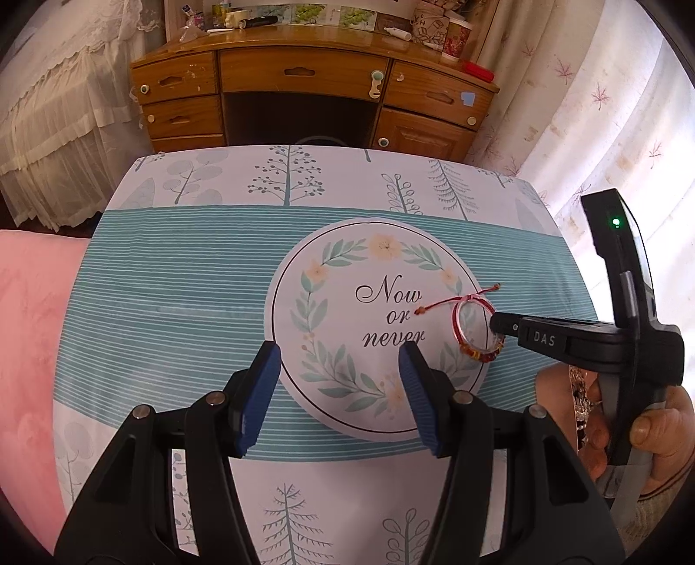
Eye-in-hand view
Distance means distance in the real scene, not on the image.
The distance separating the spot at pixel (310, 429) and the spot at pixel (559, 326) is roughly 0.173 m.
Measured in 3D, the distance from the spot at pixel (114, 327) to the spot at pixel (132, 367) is 0.046 m.
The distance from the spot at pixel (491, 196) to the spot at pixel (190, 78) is 0.871 m.
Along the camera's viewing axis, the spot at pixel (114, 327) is 0.174 m out.
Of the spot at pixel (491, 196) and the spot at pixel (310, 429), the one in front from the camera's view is the spot at pixel (310, 429).
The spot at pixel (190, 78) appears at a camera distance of 0.563 m.
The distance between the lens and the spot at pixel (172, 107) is 0.643 m.
